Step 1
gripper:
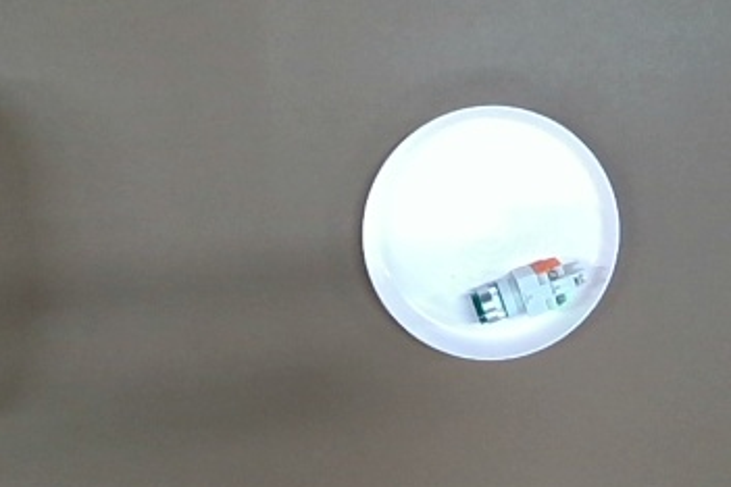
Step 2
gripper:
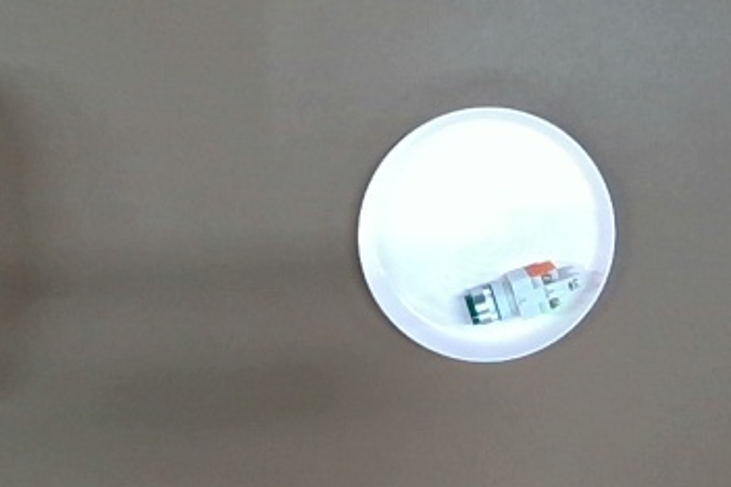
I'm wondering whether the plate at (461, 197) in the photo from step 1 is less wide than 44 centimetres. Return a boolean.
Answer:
true
